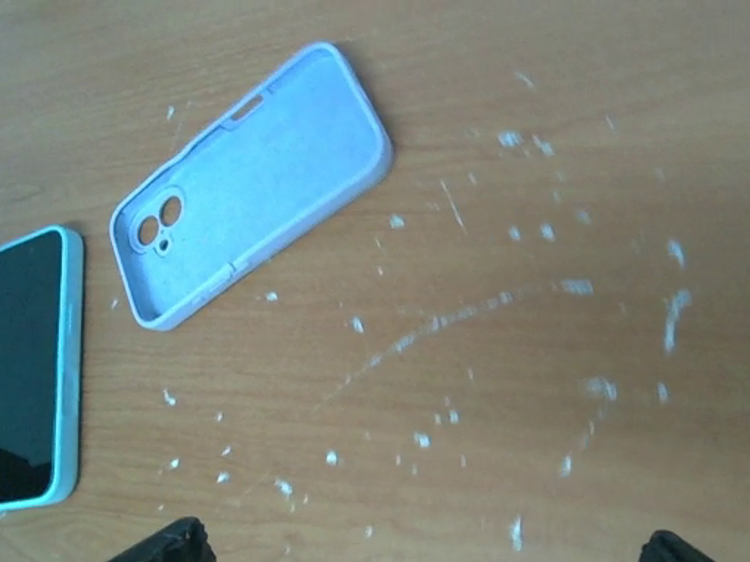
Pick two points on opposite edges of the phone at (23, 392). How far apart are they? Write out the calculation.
Actual size: about 15.0 cm
Edges: (18, 508), (30, 235)
Size in pixels = sqrt((30 - 18)^2 + (508 - 235)^2) = 273 px
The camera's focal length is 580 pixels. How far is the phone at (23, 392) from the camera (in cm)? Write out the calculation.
Depth = focal length * actual size / size in pixels = 580 * 15.0 / 273 = 31.9 cm
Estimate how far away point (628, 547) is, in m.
0.187
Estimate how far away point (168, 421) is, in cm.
27.5
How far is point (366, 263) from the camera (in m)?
0.246
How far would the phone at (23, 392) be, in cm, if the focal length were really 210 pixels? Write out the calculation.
Depth = focal length * actual size / size in pixels = 210 * 15.0 / 273 = 11.5 cm
